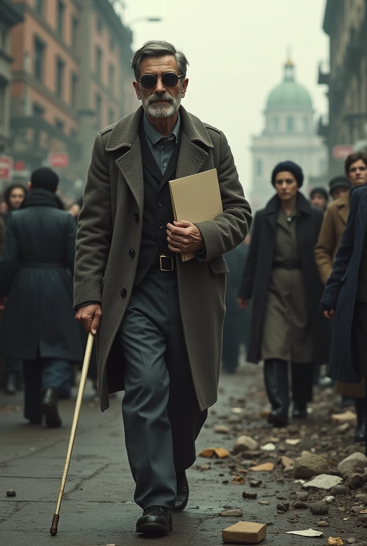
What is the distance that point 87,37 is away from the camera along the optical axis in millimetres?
52219

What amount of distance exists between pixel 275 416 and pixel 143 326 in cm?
396

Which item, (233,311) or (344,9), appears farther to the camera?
(344,9)

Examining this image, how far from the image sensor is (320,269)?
27.2 feet

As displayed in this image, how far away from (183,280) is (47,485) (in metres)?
1.60

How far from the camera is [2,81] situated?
35062 millimetres

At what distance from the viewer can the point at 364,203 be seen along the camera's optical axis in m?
5.98

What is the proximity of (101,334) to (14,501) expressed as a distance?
1.03 meters

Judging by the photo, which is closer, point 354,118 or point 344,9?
point 354,118

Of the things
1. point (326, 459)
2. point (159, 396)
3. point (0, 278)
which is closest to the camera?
point (159, 396)

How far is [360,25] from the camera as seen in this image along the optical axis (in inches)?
1345

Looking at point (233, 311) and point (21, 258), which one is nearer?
point (21, 258)

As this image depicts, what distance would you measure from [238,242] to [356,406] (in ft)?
9.86

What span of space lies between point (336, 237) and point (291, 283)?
0.59 m

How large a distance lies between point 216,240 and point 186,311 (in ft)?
1.13

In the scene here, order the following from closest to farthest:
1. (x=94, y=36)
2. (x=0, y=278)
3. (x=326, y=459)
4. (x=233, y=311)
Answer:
(x=326, y=459), (x=0, y=278), (x=233, y=311), (x=94, y=36)

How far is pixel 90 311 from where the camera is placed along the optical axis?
15.1 feet

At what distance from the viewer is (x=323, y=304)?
617 centimetres

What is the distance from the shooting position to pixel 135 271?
4.54 meters

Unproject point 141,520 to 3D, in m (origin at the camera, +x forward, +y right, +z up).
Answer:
(4.21, -0.18, -1.02)

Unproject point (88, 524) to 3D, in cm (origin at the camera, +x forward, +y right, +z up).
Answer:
(445, -41, -110)

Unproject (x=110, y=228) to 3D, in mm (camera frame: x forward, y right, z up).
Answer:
(4746, -342, 208)

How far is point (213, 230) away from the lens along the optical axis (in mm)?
4590
